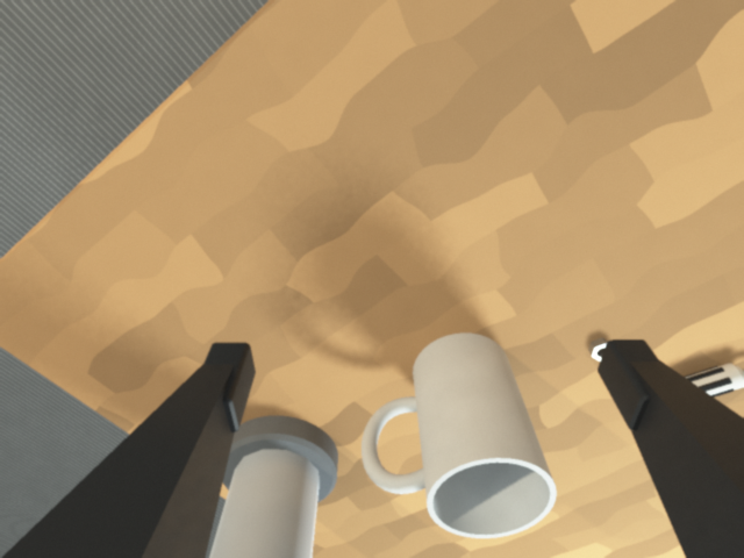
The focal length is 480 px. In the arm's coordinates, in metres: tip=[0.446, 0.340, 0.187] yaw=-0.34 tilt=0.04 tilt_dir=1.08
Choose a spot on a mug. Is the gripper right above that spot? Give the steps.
Mug: pixel (467, 434)
Spot straight below the gripper: (393, 139)
Error right in the picture ≈ 0.037 m
Error up in the picture ≈ -0.130 m
Picture right, in the arm's axes = (cos(yaw), sin(yaw)) = (cos(-0.34), sin(-0.34)) = (0.943, -0.333)
Picture up, in the arm's axes = (-sin(yaw), cos(yaw)) = (0.333, 0.943)
Move = error right × picture right + error up × picture up = 0.037 × (0.943, -0.333) + (-0.130) × (0.333, 0.943) = (-0.008, -0.135) m
New position = tip + move = (0.446, 0.340) + (-0.008, -0.135) = (0.438, 0.205) m
Distance to move = √((-0.008)² + (-0.135)²) = 0.135 m
Lined up (within 0.02 m)? 0.135 ≥ 0.02, so no
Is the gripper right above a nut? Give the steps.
Nut: pixel (595, 347)
Spot straight below the gripper: (393, 139)
Error right in the picture ≈ 0.135 m
Error up in the picture ≈ -0.136 m
Picture right, in the arm's axes = (cos(yaw), sin(yaw)) = (cos(-0.34), sin(-0.34)) = (0.943, -0.333)
Picture up, in the arm's axes = (-sin(yaw), cos(yaw)) = (0.333, 0.943)
Move = error right × picture right + error up × picture up = 0.135 × (0.943, -0.333) + (-0.136) × (0.333, 0.943) = (0.082, -0.173) m
New position = tip + move = (0.446, 0.340) + (0.082, -0.173) = (0.528, 0.167) m
Distance to move = √(0.082² + (-0.173)²) = 0.191 m
Lined up (within 0.02 m)? 0.191 ≥ 0.02, so no
